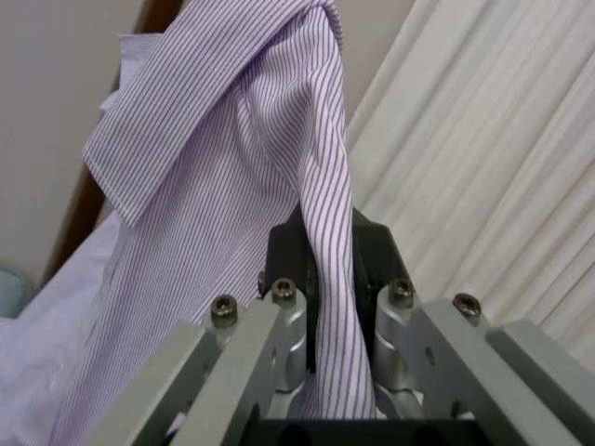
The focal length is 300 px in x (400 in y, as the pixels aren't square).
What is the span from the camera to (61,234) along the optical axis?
0.554 m

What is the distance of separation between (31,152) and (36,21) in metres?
0.153

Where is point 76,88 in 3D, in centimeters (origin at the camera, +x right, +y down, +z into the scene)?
(-35.8, -16.8, 48.9)

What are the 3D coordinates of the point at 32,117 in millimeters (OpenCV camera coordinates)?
(-420, -129, 476)

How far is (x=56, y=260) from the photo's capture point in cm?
56.6

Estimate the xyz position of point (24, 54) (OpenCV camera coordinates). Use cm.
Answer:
(-40.6, -19.3, 44.9)

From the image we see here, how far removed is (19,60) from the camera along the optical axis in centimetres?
44.8

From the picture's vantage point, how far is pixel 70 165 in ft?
1.704

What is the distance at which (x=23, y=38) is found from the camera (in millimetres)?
443

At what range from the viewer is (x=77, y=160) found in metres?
0.522

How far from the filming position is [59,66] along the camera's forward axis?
471 millimetres

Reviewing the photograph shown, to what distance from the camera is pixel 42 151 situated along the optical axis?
1.626ft

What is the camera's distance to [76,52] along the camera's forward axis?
1.558ft
